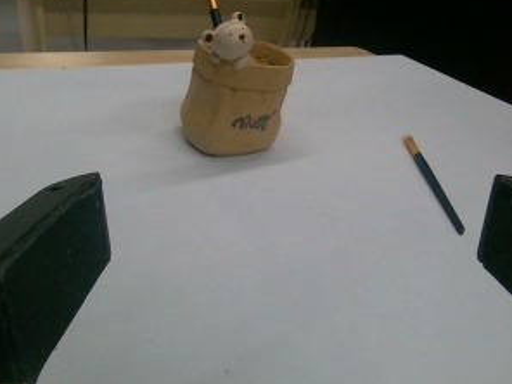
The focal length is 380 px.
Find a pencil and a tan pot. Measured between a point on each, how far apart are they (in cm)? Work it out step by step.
Pencil: at (421, 161), depth: about 35.4 cm
Tan pot: at (232, 102), depth: about 27.4 cm
Offset in the image plane: about 17.8 cm
Depth offset = 35.4 - 27.4 = 8.0 cm
Total distance = sqrt(offset in the image plane^2 + depth offset^2) = sqrt(17.8^2 + 8.0^2) = 19.5 cm
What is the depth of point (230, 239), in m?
0.230
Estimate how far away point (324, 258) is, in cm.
23.2
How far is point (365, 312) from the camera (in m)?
0.205
